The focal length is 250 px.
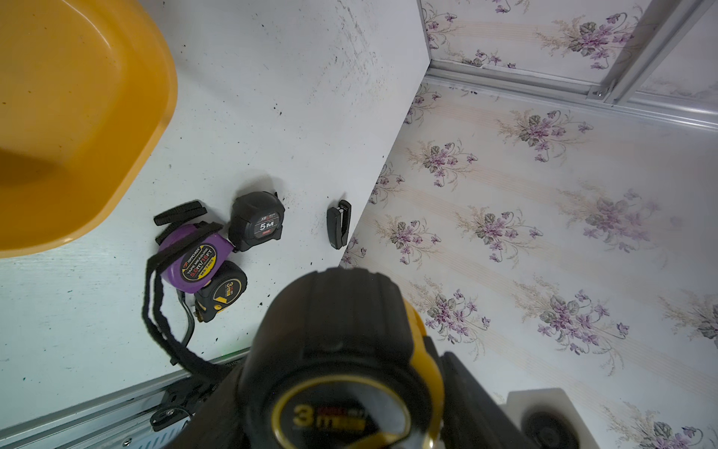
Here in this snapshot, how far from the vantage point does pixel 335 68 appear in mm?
385

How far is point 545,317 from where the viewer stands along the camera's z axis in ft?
1.748

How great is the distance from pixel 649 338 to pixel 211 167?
773 mm

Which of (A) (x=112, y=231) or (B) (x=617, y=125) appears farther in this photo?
(B) (x=617, y=125)

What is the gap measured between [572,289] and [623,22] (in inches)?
17.58

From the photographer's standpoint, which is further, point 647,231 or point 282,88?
point 647,231

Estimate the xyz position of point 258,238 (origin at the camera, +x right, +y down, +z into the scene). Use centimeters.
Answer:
(-12.9, 2.1, 33.8)

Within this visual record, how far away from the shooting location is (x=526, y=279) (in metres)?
0.557

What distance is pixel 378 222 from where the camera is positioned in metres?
0.732

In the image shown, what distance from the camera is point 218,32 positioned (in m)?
0.245

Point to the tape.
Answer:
[338, 370]

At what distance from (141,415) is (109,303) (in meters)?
0.188

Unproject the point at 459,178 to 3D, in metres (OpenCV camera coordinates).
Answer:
(0.269, -0.104, 0.648)

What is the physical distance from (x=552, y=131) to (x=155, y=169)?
73.7 cm

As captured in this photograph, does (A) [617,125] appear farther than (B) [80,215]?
Yes

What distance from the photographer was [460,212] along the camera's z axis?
0.635 m

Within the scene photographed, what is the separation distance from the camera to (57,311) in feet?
0.750

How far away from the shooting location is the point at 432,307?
0.634 metres
